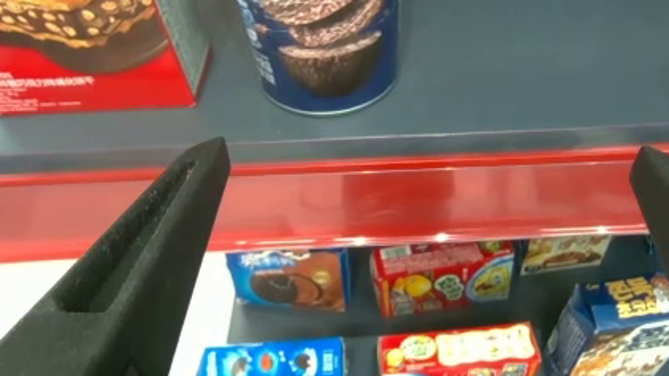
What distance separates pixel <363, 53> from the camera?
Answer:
21.7 cm
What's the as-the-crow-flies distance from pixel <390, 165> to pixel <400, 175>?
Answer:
0.6 cm
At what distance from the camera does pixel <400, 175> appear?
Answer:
21.3 cm
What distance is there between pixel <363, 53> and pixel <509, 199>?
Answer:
8.7 cm
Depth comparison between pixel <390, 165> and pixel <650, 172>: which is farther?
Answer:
Pixel <390, 165>
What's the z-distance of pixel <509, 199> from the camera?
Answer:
21.4 cm
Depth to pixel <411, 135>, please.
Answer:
22.7 cm
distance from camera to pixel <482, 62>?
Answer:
25.1 cm
